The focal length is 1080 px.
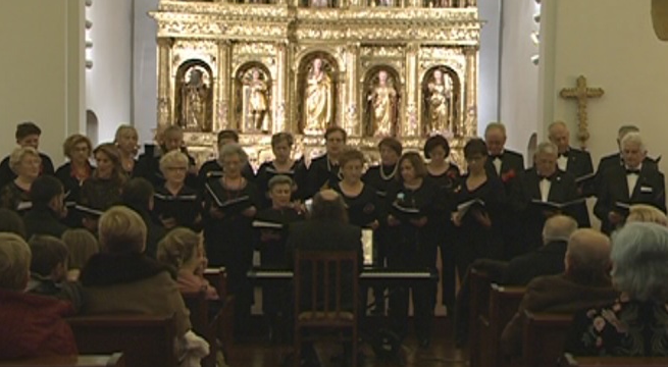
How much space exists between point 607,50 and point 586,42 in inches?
8.7

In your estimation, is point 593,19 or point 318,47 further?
point 318,47

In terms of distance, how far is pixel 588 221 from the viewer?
29.4 feet

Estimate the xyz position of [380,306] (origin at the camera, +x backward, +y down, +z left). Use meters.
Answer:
(-8.59, 0.98, -0.37)

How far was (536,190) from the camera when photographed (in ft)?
28.9

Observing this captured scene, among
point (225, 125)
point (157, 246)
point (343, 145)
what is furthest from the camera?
point (225, 125)

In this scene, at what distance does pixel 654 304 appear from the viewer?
354 centimetres

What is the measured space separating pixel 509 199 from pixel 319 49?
279 inches

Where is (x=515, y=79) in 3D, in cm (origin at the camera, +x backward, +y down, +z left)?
(-1399, -136, -237)

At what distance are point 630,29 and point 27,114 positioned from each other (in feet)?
20.0

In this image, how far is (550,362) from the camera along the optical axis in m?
4.47

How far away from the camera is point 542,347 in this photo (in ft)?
14.4

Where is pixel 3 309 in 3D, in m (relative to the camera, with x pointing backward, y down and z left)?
(-3.52, 0.41, 1.07)

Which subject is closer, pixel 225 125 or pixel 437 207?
pixel 437 207

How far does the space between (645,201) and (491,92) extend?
6695 millimetres

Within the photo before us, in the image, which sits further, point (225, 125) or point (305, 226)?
point (225, 125)

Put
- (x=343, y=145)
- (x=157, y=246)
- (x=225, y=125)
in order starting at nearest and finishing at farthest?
(x=157, y=246) < (x=343, y=145) < (x=225, y=125)

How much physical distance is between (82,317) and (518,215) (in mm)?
4975

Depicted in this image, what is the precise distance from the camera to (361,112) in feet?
49.4

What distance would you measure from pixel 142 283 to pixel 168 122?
404 inches

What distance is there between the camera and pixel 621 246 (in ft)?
11.9

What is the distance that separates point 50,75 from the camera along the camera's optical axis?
10.9 metres

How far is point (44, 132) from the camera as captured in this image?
10.8 m
